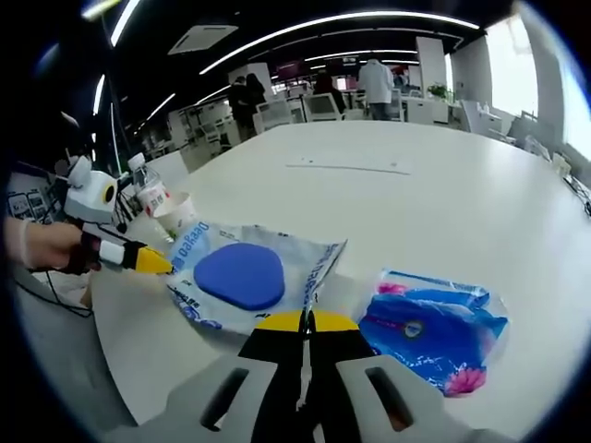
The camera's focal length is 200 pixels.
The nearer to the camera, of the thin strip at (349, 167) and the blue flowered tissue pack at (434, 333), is the blue flowered tissue pack.
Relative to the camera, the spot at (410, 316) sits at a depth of 12.2 cm.
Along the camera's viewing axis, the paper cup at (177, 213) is 23.5 cm out.
